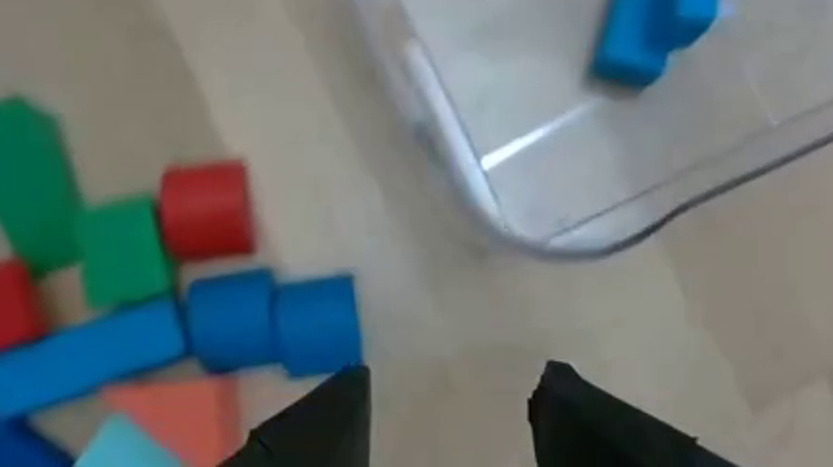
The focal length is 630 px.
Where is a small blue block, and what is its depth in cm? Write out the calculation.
Location: (231, 296)
Endpoints: (227, 276), (241, 367)
Apparent span = √((241 - 227)² + (367 - 276)²) = 92 px
Real span ≈ 3.4 cm
Distance from the camera = focal length × real span / apparent span = 630 × 3.4 / 92 = 23.3 cm
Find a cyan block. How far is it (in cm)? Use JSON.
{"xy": [124, 464], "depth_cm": 22.6}
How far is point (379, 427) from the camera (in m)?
0.246
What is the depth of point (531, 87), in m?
0.256
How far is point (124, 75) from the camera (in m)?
0.254
